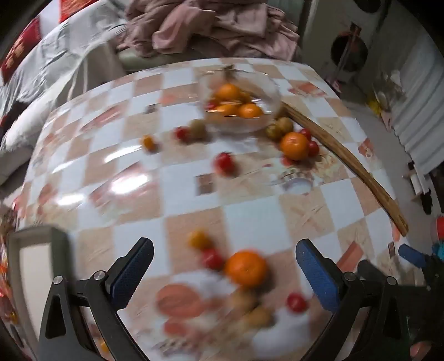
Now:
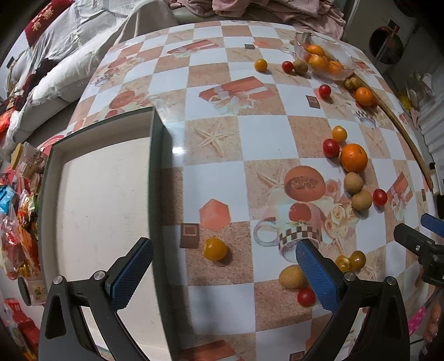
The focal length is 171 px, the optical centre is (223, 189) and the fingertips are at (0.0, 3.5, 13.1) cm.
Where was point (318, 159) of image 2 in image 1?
[197, 273]
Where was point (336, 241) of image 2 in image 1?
[222, 353]
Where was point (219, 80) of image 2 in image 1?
[108, 173]
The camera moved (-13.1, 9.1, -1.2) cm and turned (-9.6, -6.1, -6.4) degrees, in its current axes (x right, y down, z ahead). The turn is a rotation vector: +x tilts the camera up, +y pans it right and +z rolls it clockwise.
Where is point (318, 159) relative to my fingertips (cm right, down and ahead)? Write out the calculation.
Match in image 1: (197, 273)
Lens distortion: too large to triangulate
Depth ≈ 18.1 cm
Right of the camera ≈ 11.4 cm
Down from the camera ≈ -3.6 cm
Offset = (right, down, depth) − fingertips = (11.4, -3.6, 18.1) − (0.0, 3.5, 13.1) = (11.4, -7.1, 5.0) cm
Between the fingers? no
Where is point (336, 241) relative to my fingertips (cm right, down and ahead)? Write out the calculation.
Match in image 1: (222, 353)
Lens distortion: too large to triangulate
Depth ≈ 15.6 cm
Right of the camera ≈ 12.7 cm
Down from the camera ≈ 5.8 cm
Offset = (right, down, depth) − fingertips = (12.7, 5.8, 15.6) − (0.0, 3.5, 13.1) = (12.7, 2.3, 2.5) cm
Between the fingers? no
